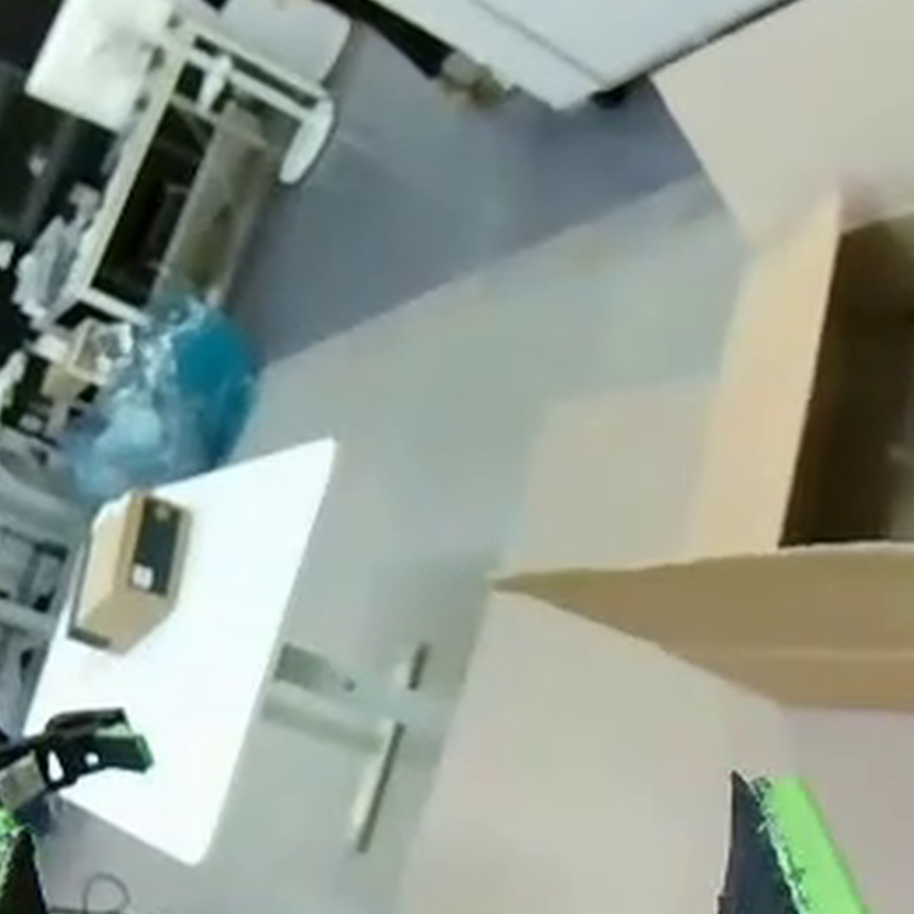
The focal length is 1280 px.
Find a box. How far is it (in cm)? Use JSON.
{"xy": [131, 572], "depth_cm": 197.2}
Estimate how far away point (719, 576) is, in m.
0.514
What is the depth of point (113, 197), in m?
4.457
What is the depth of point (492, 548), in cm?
275.1
